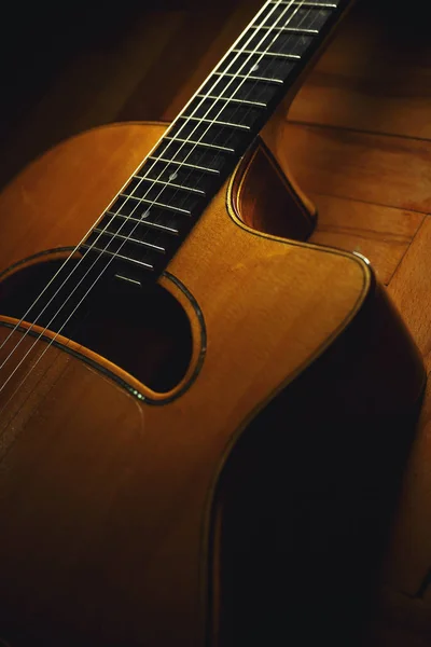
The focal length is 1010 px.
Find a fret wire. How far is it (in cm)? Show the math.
Position in the image: (117, 256)
Endpoints: (82, 244), (153, 267)
Span in the image = √((153 - 82)² + (267 - 244)²) = 75 px
Real span ≈ 5.5 cm
Distance from the camera = focal length × real span / span in the image = 1010 × 5.5 / 75 = 74.1 cm
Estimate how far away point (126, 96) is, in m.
1.07
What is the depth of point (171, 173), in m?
0.77
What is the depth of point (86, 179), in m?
0.81
